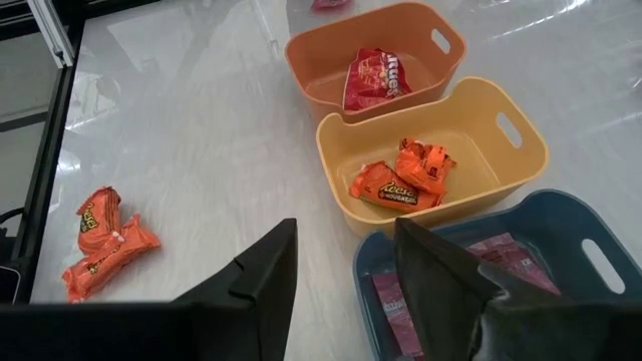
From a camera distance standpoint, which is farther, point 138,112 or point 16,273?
point 138,112

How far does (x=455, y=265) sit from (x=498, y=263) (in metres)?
0.195

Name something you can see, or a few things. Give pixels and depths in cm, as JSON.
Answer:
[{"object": "yellow tray", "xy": [522, 150], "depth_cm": 24.6}, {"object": "red pack", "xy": [374, 77], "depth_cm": 32.8}, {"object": "grey tray", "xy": [592, 241], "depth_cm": 20.7}, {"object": "orange tray", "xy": [312, 55], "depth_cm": 34.1}]

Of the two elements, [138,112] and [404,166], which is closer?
[404,166]

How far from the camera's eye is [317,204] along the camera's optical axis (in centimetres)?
29.0

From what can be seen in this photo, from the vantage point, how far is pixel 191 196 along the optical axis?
1.012 feet

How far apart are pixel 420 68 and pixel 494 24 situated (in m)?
0.129

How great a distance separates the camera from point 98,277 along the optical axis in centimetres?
25.8

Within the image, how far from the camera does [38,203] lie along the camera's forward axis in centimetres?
32.2

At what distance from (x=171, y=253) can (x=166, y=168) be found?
0.092 m

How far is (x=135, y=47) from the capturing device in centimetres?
44.3

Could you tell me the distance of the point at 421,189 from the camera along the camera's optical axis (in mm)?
247

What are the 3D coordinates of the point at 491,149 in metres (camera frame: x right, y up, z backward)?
(0.147, 0.026, -0.279)

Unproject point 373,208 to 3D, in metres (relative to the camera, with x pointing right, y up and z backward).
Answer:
(0.045, -0.023, -0.276)

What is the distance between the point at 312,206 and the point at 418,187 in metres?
0.094

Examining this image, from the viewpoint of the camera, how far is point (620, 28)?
0.365m

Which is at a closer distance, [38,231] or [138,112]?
[38,231]

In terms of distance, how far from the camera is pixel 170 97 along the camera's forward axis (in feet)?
1.256
